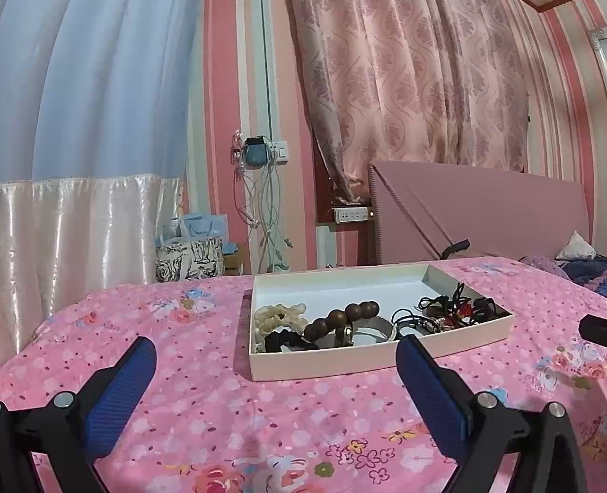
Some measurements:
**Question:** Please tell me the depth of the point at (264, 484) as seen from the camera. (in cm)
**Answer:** 14.4 cm

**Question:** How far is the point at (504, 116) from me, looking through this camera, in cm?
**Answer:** 125.8 cm

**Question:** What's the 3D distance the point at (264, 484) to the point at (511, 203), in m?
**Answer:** 1.692 m

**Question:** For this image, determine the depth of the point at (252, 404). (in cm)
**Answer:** 22.9 cm

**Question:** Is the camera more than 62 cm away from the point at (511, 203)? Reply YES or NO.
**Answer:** YES

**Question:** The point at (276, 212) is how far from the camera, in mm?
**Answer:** 1209 mm

